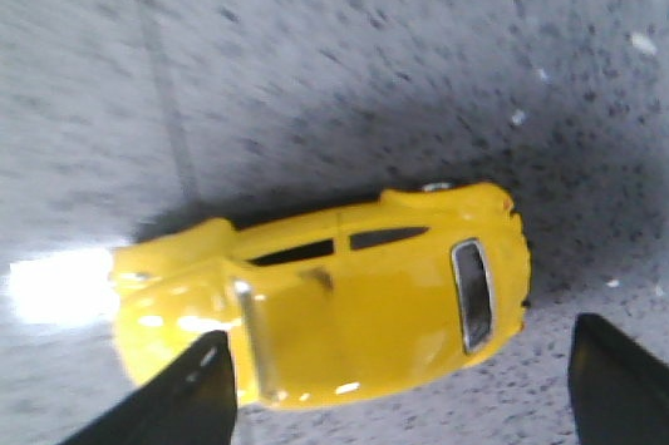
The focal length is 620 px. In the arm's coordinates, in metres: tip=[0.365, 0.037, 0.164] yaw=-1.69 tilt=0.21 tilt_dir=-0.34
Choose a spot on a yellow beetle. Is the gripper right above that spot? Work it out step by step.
Yellow beetle: pixel (367, 300)
Where the gripper would land: (407, 327)
Offset right in the picture ≈ -0.009 m
Offset up in the picture ≈ 0.006 m
Picture right, in the arm's axes = (cos(yaw), sin(yaw)) = (cos(-1.69), sin(-1.69)) = (-0.119, -0.993)
Picture up, in the arm's axes = (-sin(yaw), cos(yaw)) = (0.993, -0.119)
Move = offset right * picture right + offset up * picture up = -0.009 * (-0.119, -0.993) + 0.006 * (0.993, -0.119) = (0.007, 0.008) m
New position = tip + move = (0.365, 0.037) + (0.007, 0.008) = (0.372, 0.045) m
Length of the move = sqrt(0.007^2 + 0.008^2) = 0.011 m
Lined up (within 0.02 m)? 0.011 < 0.02, so yes
